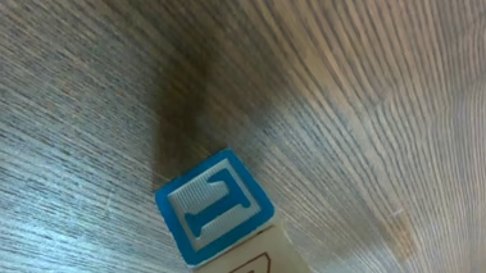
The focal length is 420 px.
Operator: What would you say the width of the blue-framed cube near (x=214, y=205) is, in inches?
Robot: I'd put it at 1.1 in.
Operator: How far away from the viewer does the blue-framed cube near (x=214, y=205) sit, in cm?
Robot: Close to 12.1 cm.
